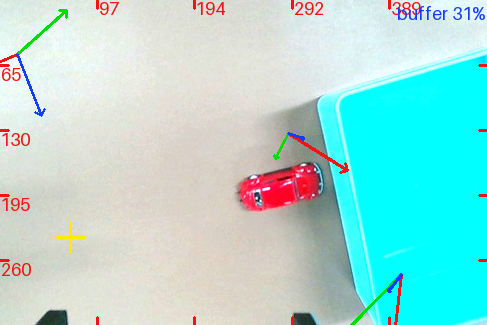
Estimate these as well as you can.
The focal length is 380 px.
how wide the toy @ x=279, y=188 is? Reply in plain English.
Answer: My estimate is 47 millimetres.
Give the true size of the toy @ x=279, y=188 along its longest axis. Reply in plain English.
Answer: Looks like 112 millimetres.
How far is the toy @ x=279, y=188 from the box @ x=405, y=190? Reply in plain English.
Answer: Best guess: 186 millimetres.
